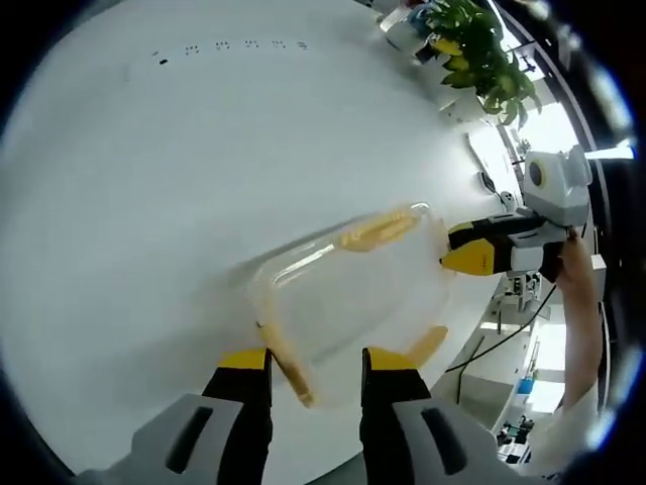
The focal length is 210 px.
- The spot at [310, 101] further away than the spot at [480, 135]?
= No
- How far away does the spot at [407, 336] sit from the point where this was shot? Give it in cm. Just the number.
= 24.3
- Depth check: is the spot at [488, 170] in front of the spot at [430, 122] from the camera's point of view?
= No
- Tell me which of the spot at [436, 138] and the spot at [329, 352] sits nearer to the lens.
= spot at [329, 352]
